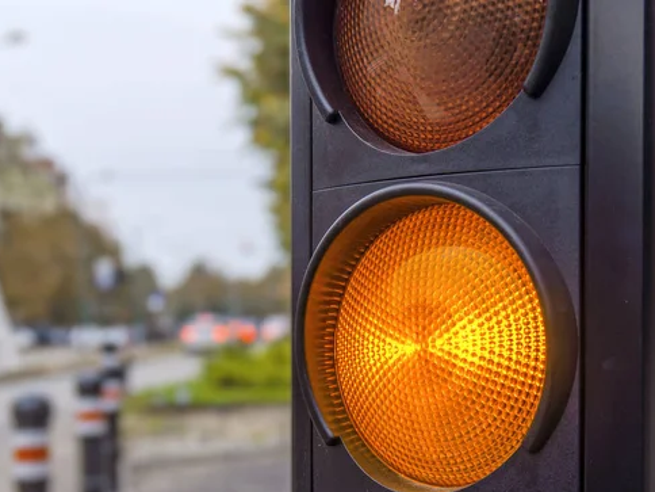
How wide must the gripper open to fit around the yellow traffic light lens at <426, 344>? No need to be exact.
8 inches
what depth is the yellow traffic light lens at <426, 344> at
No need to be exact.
47 inches
